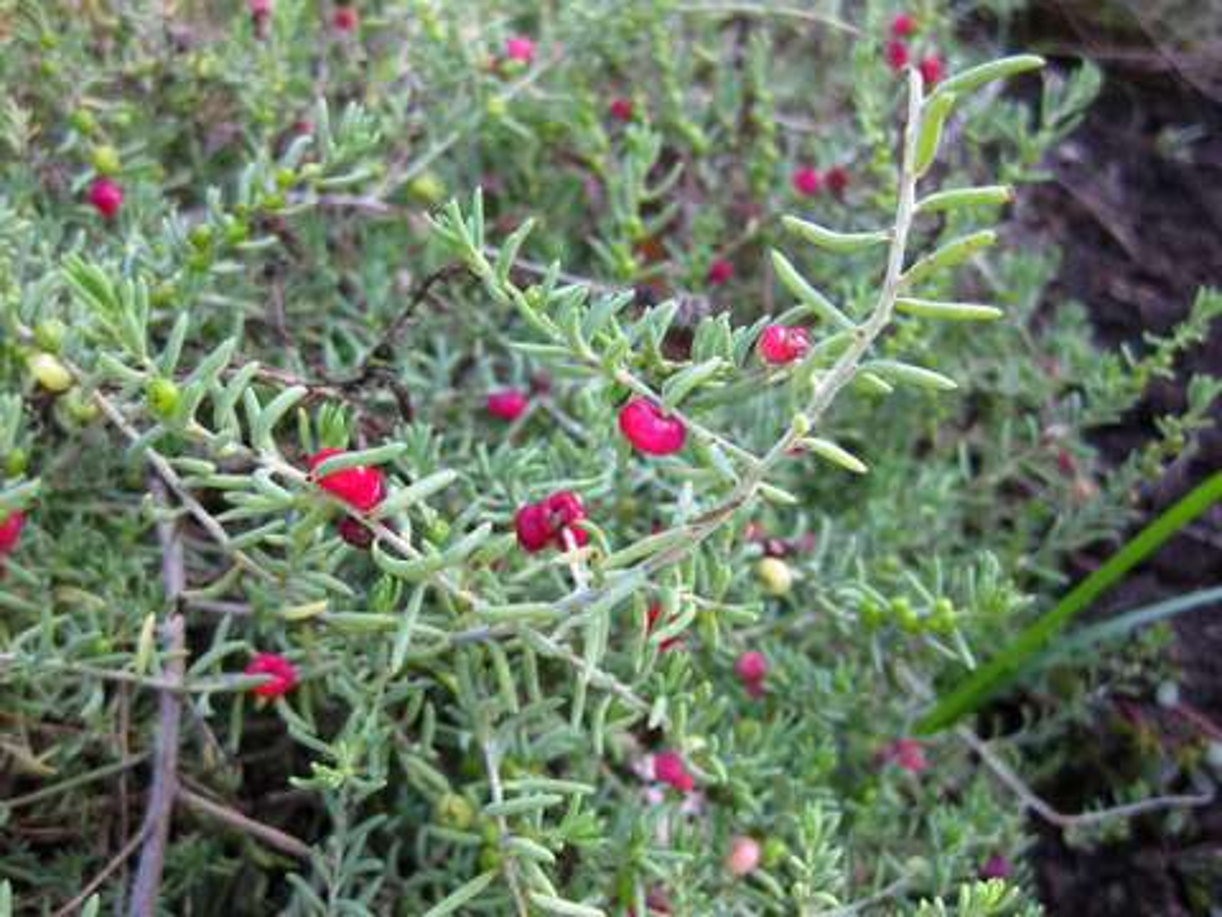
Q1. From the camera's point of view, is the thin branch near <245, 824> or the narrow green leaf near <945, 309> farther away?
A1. The farther one is the thin branch.

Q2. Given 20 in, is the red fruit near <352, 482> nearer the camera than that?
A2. yes

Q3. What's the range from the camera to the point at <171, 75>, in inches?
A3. I'd estimate 11.7 in.

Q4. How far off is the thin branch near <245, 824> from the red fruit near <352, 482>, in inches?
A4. 2.1 in or so.

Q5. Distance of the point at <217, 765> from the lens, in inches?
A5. Somewhere near 9.0 in.

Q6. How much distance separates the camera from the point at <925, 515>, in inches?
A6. 11.1 in from the camera.

